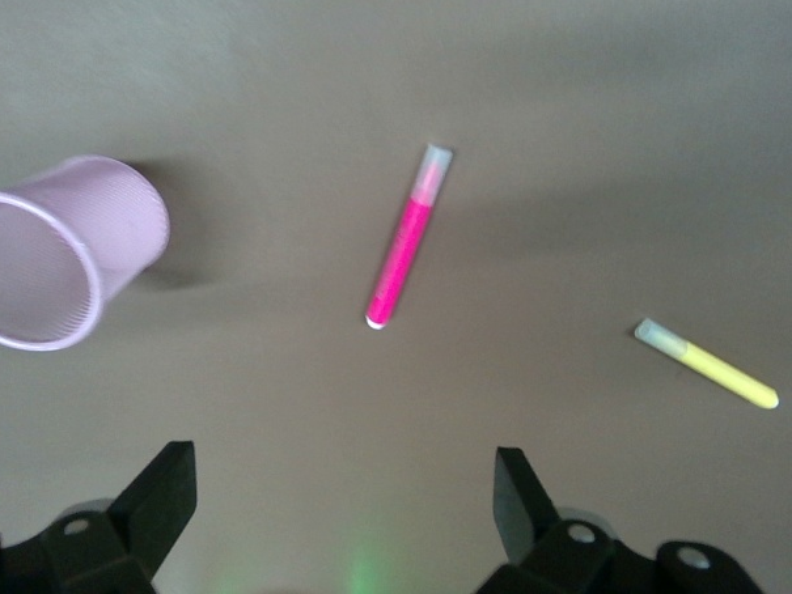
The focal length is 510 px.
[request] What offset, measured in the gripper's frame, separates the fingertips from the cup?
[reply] 8 inches left, 3 inches up and 7 inches forward in the gripper frame.
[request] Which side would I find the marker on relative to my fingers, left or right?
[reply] Looks like right.
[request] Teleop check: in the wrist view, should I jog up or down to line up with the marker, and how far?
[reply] 3 inches up.
